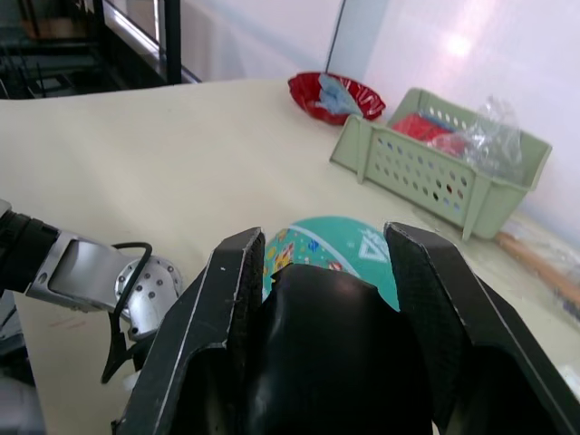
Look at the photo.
Q1. how far away is point x=476, y=57 from the camera in this shot
a) 0.743 m b) 1.445 m c) 5.465 m d) 2.810 m
A1. a) 0.743 m

Q2. Nearer to camera: point x=473, y=279, or point x=53, y=289?
a) point x=473, y=279 b) point x=53, y=289
A2. a) point x=473, y=279

Q3. Which one's nearer, point x=166, y=235 or point x=307, y=392?
a) point x=307, y=392 b) point x=166, y=235
A3. a) point x=307, y=392

Q4. What is the distance between the camera and point x=117, y=323?
a) 1.491 m b) 0.877 m c) 0.303 m d) 0.516 m
A4. c) 0.303 m

Q5. What's the as-the-crow-flies distance from point x=476, y=57 to point x=521, y=271?
a) 0.467 m b) 2.112 m c) 4.490 m d) 0.994 m
A5. a) 0.467 m

Q6. Work out how far point x=117, y=323 is from point x=53, y=289.
a) 0.057 m b) 0.124 m
A6. a) 0.057 m

